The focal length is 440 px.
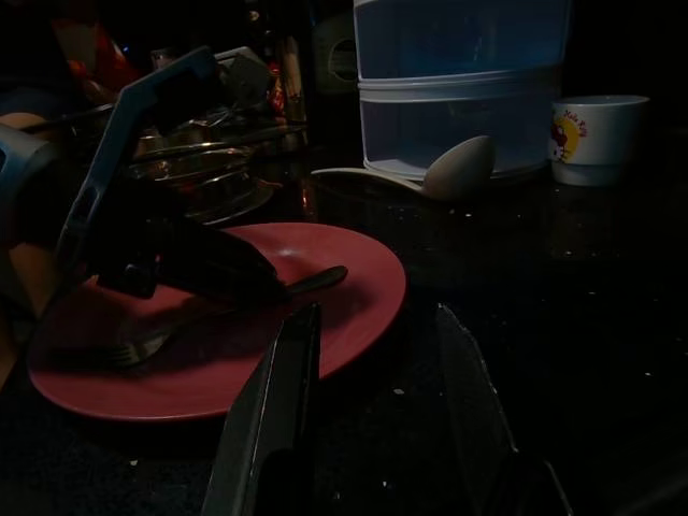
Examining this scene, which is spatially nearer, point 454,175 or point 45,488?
point 45,488

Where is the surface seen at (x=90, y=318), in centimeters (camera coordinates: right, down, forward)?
(-15.5, 4.5, 27.0)

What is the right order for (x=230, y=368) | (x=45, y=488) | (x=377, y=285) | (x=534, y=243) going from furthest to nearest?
(x=534, y=243) → (x=377, y=285) → (x=230, y=368) → (x=45, y=488)

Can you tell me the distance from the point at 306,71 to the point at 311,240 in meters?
0.482

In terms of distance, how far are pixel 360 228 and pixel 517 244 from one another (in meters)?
0.136

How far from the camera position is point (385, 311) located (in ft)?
0.791

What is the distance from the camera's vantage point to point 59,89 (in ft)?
3.424

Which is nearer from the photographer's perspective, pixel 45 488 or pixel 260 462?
pixel 260 462

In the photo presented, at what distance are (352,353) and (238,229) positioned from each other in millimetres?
209

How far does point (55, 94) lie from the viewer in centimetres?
103.1

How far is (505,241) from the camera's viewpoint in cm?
35.1

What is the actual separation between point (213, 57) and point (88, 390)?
0.574 feet

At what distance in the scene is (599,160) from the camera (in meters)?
0.432

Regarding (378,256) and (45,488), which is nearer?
(45,488)

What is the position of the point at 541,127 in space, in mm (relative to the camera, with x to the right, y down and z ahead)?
(220, -131, 481)

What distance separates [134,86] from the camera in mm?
214

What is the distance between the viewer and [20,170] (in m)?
0.217

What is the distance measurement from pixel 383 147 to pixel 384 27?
0.140m

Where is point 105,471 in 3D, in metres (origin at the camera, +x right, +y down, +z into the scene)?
(-0.096, 0.092, 0.177)

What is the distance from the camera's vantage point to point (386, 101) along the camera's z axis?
48.1cm

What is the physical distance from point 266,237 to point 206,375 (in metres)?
0.161

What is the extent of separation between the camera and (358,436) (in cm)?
18.4

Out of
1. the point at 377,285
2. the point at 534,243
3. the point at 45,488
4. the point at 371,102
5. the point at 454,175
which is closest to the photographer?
the point at 45,488
